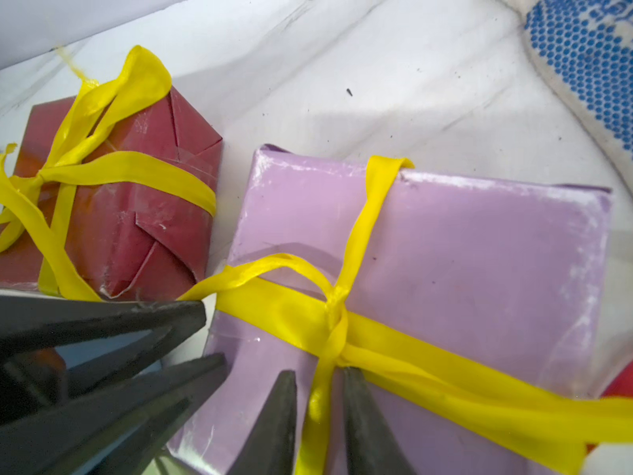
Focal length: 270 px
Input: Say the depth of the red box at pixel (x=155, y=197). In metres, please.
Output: about 0.168 metres
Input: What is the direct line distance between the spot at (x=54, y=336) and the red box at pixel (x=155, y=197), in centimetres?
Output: about 9.7 centimetres
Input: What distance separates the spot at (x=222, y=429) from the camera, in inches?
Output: about 4.2 inches
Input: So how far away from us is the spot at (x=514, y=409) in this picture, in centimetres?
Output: about 7.6 centimetres
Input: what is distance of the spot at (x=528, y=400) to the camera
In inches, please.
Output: about 3.1 inches
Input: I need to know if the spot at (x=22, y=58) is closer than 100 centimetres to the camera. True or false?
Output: true
